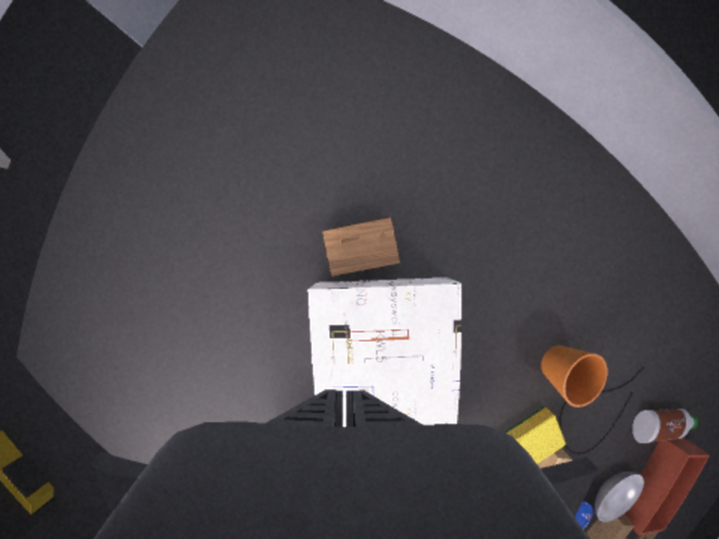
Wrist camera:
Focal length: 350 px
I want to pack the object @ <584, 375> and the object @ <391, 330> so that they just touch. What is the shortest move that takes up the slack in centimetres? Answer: 15 cm
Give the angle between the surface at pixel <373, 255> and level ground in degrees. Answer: 0 degrees
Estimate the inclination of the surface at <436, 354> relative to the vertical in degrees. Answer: 90 degrees
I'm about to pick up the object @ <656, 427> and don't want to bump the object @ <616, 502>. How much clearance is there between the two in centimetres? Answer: 7 cm
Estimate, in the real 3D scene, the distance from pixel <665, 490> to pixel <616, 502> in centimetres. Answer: 12 cm
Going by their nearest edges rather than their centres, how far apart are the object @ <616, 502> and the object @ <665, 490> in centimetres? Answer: 3 cm
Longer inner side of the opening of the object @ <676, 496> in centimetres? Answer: 19 cm
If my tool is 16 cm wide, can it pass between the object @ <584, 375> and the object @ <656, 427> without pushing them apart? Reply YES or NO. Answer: YES
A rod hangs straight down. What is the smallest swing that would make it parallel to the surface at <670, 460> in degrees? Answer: 0 degrees
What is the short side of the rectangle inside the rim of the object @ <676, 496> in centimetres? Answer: 10 cm
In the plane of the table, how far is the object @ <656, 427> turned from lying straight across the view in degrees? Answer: 10 degrees
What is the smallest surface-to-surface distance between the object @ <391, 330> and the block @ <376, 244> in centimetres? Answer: 1 cm
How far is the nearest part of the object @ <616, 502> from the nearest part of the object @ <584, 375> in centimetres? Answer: 28 cm
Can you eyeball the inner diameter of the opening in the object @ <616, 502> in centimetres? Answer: 12 cm
